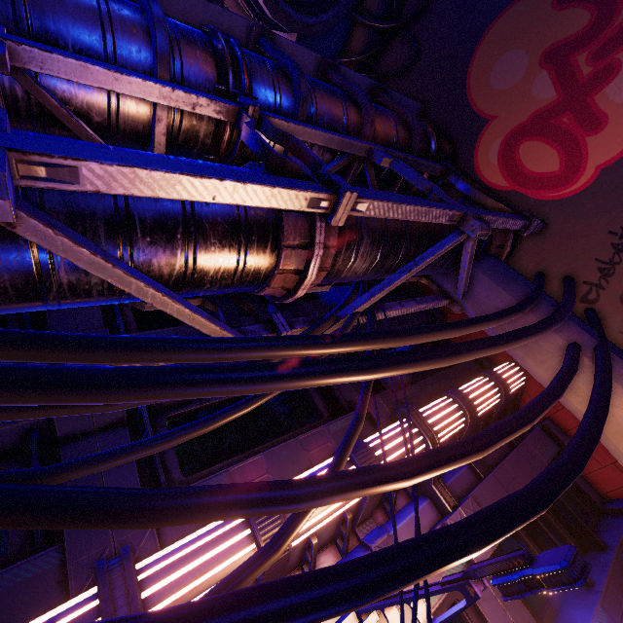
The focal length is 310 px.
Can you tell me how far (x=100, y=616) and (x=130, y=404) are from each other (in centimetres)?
224

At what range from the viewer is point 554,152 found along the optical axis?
6.27m

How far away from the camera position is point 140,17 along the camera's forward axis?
3.62 meters

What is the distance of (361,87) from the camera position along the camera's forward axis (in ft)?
22.8

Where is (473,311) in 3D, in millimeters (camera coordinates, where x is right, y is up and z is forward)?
(3260, 10, 6266)

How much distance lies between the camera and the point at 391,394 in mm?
7023

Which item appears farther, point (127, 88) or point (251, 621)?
point (127, 88)

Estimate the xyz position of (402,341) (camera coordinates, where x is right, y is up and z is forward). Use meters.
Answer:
(0.89, -0.29, 3.05)

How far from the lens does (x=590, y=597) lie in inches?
220

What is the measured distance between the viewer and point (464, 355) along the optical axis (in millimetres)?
2799

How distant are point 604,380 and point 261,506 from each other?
464 cm

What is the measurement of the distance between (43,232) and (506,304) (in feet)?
21.4

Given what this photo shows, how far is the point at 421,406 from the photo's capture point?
23.9ft

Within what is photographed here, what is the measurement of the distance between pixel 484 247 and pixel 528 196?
6.22ft

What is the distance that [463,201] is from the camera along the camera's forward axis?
22.5 feet

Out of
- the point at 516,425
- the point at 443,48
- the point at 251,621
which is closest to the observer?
the point at 251,621

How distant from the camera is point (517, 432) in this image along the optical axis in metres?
2.99

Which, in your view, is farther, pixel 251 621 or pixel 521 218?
pixel 521 218

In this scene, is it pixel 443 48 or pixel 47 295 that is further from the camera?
pixel 443 48

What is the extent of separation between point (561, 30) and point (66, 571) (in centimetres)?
1142

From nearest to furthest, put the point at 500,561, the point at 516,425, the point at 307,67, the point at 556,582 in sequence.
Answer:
the point at 556,582
the point at 500,561
the point at 516,425
the point at 307,67

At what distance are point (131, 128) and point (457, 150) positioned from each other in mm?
7220

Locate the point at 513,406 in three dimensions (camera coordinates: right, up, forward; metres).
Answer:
(6.06, -2.85, 9.34)
